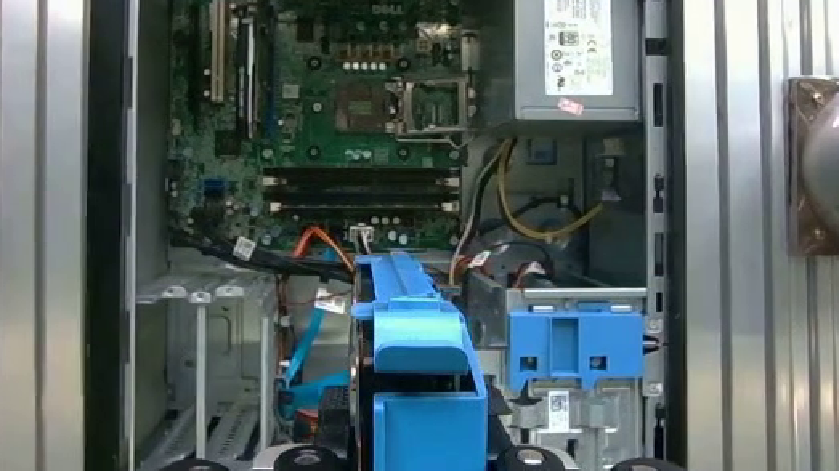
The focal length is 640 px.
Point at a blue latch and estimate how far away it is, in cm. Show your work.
Position in the image: (591, 345)
Edge pixels: (508, 349), (641, 346)
Size in pixels = √((641 − 508)² + (349 − 346)²) = 133 px
Real size ≈ 8.1 cm
Distance = focal length × real size ÷ size in pixels = 640 × 8.1 ÷ 133 = 39.0 cm
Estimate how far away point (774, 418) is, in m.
0.56
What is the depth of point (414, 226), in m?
0.53
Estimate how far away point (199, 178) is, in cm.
52.7
